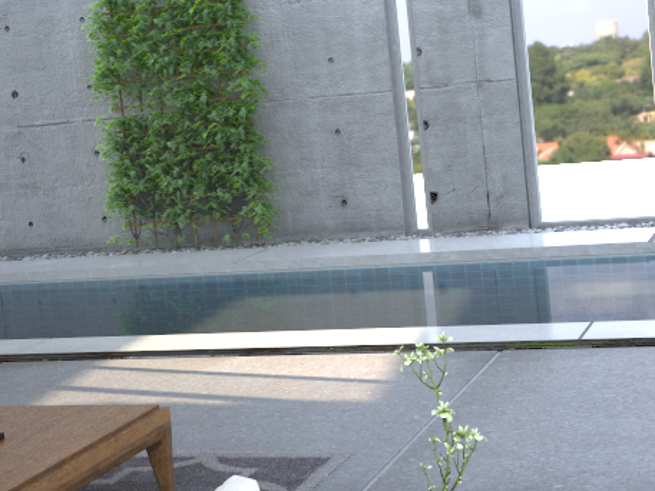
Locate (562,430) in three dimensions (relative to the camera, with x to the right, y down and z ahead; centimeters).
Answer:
(92, 72, 497)

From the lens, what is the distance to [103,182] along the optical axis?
1202cm

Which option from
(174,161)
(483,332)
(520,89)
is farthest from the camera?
(174,161)

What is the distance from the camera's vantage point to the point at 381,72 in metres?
10.8

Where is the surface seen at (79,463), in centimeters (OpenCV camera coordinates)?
(-78, 68, 413)

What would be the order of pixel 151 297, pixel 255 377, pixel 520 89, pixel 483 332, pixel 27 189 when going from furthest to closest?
1. pixel 27 189
2. pixel 520 89
3. pixel 151 297
4. pixel 483 332
5. pixel 255 377

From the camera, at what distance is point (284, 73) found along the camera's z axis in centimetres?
1118

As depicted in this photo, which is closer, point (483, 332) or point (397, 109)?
point (483, 332)

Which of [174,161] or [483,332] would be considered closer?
[483,332]

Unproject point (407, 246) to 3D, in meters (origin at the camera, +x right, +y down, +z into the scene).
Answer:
(0.65, 0.01, 10.33)

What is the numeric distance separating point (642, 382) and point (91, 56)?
765cm

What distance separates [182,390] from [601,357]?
6.69ft

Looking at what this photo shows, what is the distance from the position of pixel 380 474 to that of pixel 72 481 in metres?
1.18

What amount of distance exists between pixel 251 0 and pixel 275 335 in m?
4.63

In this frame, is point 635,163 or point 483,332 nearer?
point 483,332

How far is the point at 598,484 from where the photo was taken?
4310 mm

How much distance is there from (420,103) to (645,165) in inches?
77.7

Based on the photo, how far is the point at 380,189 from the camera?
11027 millimetres

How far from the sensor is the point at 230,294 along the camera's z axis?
30.9 feet

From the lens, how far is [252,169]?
1126 cm

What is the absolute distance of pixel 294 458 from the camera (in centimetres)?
499

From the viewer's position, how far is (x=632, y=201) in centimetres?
1032

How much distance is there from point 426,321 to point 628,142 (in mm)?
3446
